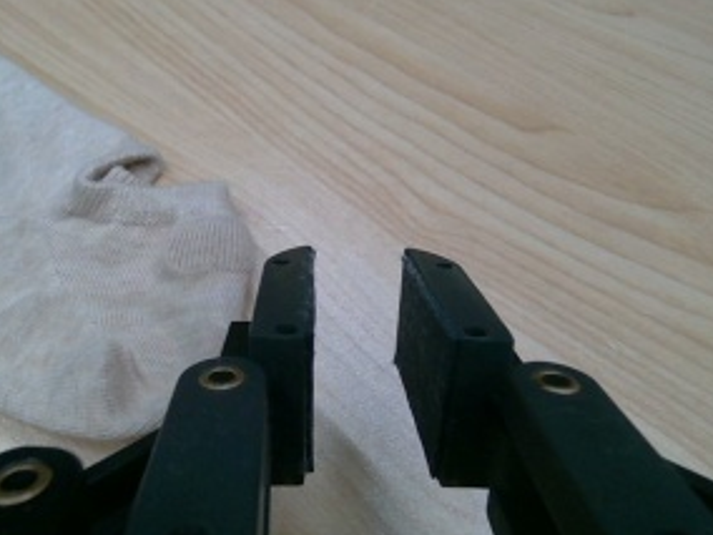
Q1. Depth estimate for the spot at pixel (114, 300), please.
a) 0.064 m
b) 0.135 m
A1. b)

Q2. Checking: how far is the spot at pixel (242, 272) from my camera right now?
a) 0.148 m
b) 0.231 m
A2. a)

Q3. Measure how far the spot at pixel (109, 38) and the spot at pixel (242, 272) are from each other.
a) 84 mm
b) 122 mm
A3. b)

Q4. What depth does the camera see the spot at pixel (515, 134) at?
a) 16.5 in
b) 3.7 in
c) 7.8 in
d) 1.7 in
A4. c)

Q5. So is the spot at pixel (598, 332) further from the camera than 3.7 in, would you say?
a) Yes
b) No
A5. a)

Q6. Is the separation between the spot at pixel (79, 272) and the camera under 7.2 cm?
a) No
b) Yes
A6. a)

